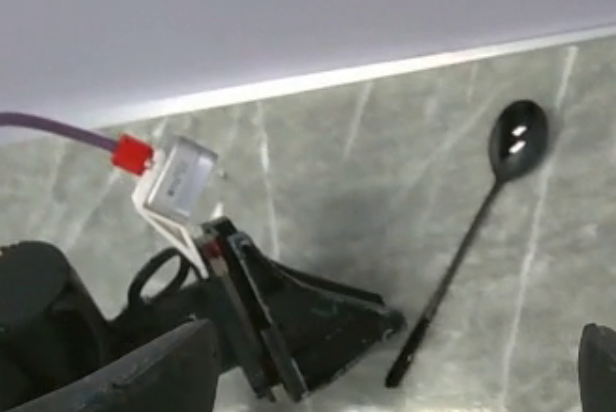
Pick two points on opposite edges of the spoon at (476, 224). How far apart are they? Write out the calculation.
Physical span ≈ 20.7 cm
Edge pixels: (396, 386), (536, 105)
Span in the image = √((536 - 396)² + (386 - 105)²) = 314 px
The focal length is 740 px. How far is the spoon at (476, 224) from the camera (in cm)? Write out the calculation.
Depth = focal length × physical span / span in the image = 740 × 20.7 / 314 = 48.8 cm
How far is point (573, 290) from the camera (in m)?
0.471
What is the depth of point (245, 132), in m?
0.577
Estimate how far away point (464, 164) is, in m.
0.514
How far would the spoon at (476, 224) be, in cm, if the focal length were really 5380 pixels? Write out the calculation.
Depth = focal length × physical span / span in the image = 5380 × 20.7 / 314 = 354.7 cm
